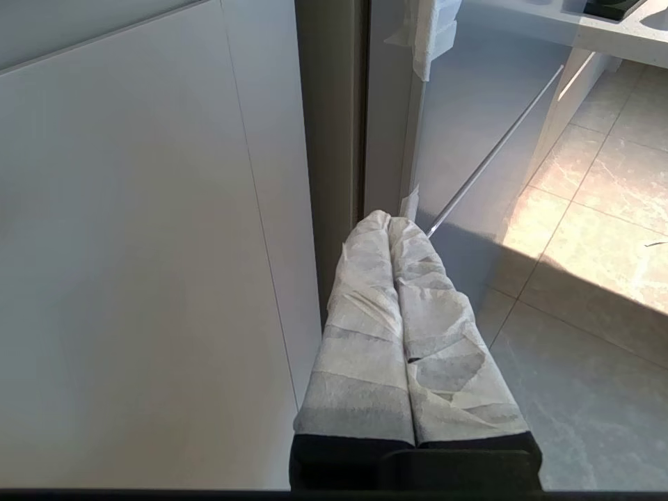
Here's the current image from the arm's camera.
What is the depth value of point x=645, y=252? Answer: about 145 centimeters
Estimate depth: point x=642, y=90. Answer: about 208 centimeters
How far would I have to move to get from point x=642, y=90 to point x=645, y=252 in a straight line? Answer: about 108 centimeters
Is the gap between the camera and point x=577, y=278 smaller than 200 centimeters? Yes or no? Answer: yes
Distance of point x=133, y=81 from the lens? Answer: about 25 centimeters
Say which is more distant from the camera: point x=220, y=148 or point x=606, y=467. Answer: point x=606, y=467
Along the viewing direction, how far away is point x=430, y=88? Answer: about 35 centimeters
